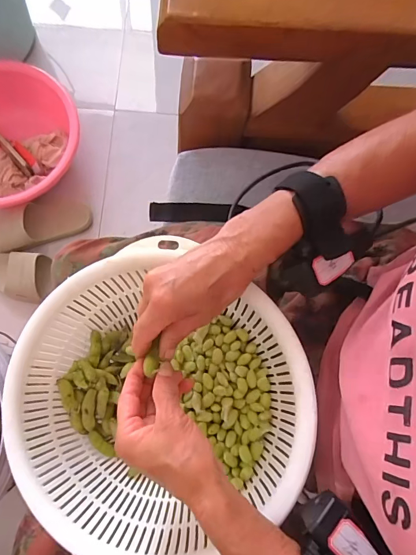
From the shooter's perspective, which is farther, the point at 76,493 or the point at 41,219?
the point at 41,219

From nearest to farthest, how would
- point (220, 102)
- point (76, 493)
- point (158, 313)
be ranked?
1. point (158, 313)
2. point (76, 493)
3. point (220, 102)

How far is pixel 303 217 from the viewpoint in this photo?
30.4 centimetres

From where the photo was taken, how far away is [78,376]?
368 millimetres

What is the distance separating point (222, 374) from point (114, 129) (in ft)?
2.554

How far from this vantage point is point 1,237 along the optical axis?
0.823 meters

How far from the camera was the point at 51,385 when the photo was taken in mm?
371

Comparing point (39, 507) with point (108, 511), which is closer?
point (39, 507)

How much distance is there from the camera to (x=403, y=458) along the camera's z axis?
8.02 inches

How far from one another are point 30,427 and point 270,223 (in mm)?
284

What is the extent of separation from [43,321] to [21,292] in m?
0.506

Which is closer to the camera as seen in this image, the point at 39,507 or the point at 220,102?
the point at 39,507

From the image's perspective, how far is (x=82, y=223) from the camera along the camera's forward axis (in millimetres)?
886

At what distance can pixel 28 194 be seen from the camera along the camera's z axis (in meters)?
0.796

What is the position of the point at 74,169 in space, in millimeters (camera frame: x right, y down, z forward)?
(-330, -255, 911)

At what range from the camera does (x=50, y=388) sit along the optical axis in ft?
1.212

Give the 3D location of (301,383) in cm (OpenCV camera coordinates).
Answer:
(7.4, 8.9, 31.7)

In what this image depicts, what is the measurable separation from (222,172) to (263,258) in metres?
0.226

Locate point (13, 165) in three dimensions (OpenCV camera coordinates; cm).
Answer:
(-44.7, -24.9, 84.0)

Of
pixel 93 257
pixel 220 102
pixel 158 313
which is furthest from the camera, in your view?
pixel 220 102

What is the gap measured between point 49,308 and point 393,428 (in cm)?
29.0

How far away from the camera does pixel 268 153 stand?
50.9 cm

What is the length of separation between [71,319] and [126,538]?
210mm
